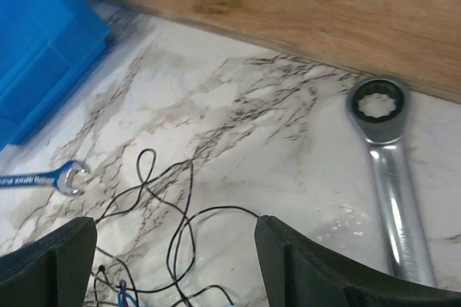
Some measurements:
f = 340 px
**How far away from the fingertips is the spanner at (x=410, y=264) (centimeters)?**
About 11.9 cm from the spanner at (x=410, y=264).

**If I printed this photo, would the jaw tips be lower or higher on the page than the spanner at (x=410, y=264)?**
In the photo, the jaw tips appear higher than the spanner at (x=410, y=264).

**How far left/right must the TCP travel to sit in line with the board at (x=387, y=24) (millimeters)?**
120 mm right, roughly.

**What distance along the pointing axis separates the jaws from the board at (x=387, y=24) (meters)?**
0.108 m along the approach axis.

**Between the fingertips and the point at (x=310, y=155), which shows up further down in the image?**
The fingertips are further down in the image.

